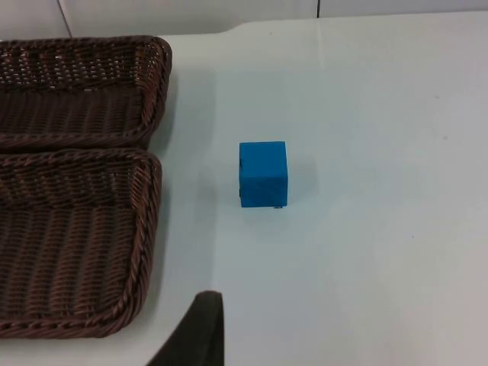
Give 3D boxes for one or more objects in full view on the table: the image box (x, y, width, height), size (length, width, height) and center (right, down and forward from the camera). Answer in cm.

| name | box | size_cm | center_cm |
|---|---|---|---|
| blue cube | [239, 142, 49, 65] | [4.9, 4.7, 4.8] | [2.0, -0.7, 48.3] |

